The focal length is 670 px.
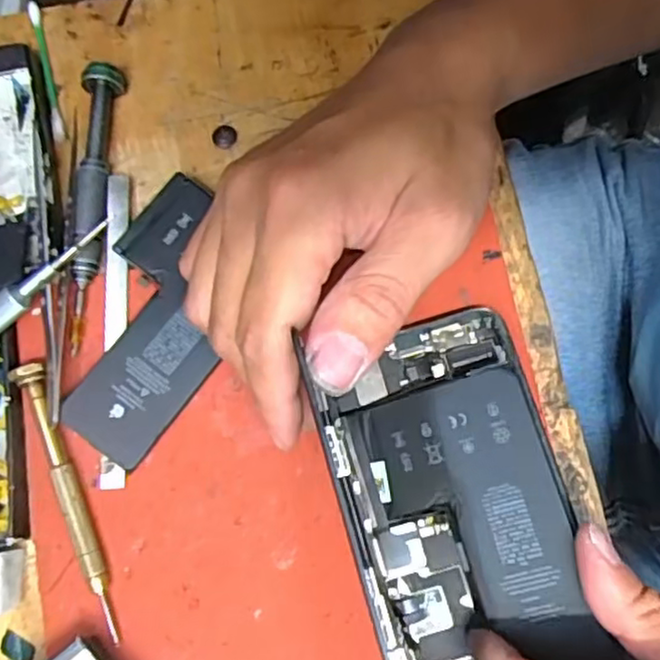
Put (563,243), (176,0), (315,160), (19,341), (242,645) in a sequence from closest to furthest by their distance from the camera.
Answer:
(315,160) < (242,645) < (19,341) < (176,0) < (563,243)

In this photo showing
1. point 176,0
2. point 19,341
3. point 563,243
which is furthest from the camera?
point 563,243

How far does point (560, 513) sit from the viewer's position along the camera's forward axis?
23.3 centimetres

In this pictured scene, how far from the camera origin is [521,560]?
234 millimetres

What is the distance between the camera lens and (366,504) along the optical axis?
253mm

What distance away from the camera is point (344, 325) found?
7.79 inches

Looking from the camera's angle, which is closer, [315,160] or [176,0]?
[315,160]

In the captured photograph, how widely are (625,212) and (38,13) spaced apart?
0.337m

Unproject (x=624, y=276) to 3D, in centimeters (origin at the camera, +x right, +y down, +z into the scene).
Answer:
(18.0, -3.2, 41.0)

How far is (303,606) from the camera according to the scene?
25.2 centimetres

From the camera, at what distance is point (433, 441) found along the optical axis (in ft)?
0.821

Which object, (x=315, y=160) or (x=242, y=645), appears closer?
(x=315, y=160)

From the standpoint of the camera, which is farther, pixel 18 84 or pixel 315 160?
pixel 18 84

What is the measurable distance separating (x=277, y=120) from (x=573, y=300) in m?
0.213

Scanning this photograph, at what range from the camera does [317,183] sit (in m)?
0.198

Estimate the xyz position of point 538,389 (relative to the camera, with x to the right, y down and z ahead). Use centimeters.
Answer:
(8.4, 2.4, 27.0)

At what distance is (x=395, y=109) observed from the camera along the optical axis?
215mm

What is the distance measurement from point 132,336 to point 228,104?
113 millimetres

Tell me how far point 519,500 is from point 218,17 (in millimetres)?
245

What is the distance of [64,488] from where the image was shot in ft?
0.836

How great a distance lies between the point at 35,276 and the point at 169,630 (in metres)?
0.143

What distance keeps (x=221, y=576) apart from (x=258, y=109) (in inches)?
7.76

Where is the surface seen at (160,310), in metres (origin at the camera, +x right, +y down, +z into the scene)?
(-0.068, -0.008, 0.270)
